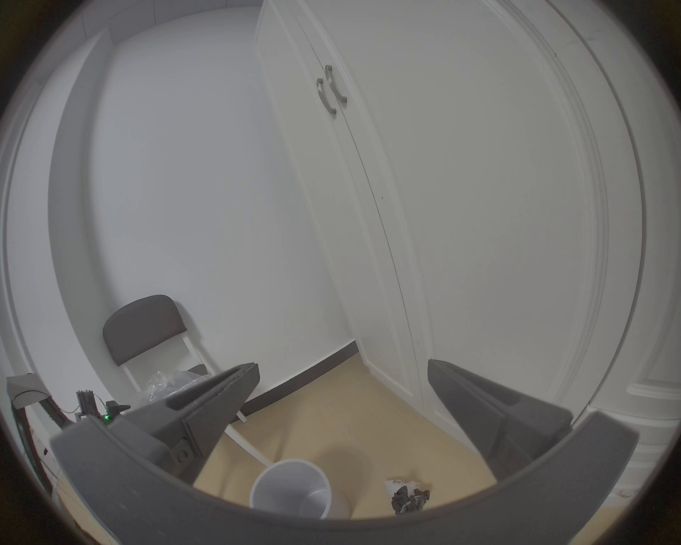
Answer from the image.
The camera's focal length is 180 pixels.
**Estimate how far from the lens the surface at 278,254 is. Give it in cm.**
85.1 centimeters

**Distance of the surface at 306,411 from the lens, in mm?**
775 millimeters

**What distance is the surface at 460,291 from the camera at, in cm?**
26.5 centimeters

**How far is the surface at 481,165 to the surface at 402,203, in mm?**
148 millimeters

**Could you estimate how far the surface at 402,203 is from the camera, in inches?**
11.8 inches

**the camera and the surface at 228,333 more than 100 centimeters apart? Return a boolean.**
false

